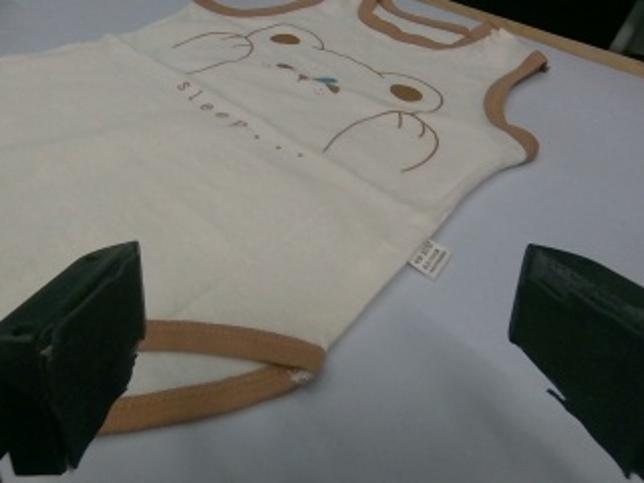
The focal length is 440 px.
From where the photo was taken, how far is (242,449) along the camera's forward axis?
12.8 centimetres

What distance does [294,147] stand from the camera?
23.6cm

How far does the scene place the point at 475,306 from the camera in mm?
177

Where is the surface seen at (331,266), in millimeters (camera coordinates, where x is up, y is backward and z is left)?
(-10, -181, -3)

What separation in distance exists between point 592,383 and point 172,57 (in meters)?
0.309

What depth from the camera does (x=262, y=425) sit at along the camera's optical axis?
13.3 cm

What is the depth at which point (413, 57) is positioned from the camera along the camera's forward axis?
33.6cm

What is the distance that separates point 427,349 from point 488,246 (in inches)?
2.58

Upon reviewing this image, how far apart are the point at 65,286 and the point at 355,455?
0.323 ft

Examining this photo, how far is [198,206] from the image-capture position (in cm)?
19.5

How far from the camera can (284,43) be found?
0.332 metres

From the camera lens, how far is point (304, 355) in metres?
0.150

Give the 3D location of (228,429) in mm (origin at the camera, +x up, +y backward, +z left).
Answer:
(-57, -131, 29)

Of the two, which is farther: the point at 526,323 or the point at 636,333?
the point at 526,323

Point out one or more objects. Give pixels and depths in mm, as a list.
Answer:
- brown leg hem (228, 343): 150 mm
- small white label (429, 260): 191 mm

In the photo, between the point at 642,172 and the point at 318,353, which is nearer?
the point at 318,353

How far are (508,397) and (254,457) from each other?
86 millimetres

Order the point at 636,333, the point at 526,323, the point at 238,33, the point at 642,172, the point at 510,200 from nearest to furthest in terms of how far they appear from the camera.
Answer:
the point at 636,333 → the point at 526,323 → the point at 510,200 → the point at 642,172 → the point at 238,33
